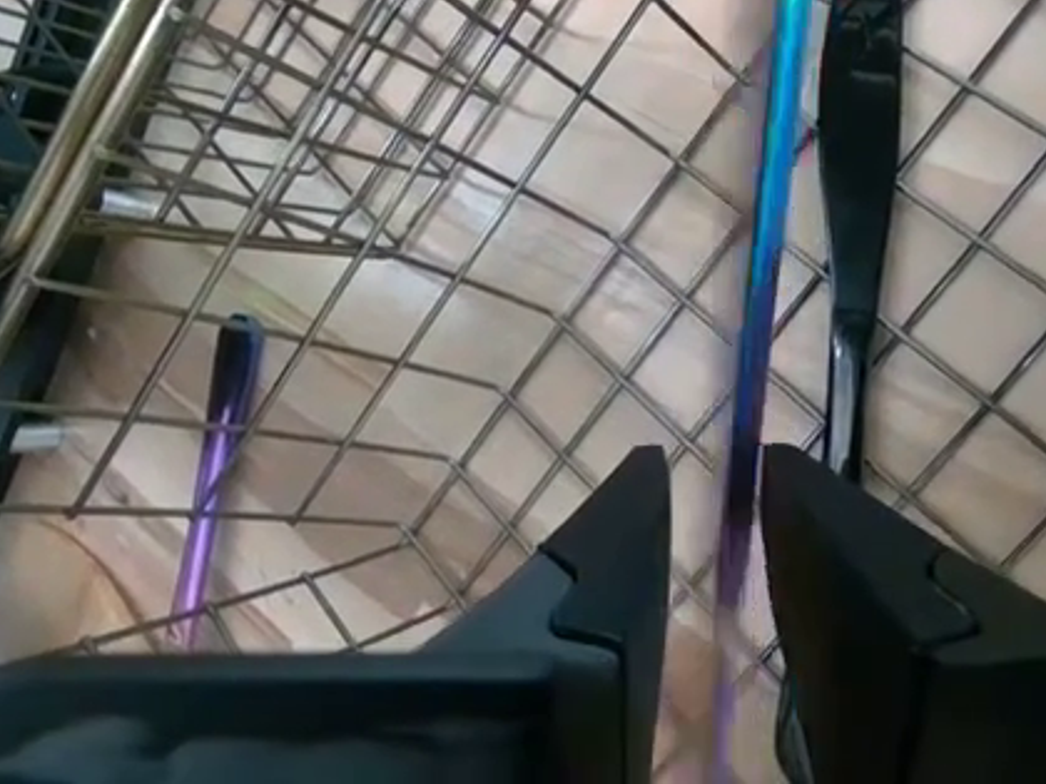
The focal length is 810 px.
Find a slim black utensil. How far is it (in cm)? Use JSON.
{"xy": [862, 51], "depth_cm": 19.9}
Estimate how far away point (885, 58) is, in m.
0.197
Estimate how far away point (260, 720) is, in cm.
3.5
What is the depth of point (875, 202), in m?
0.195
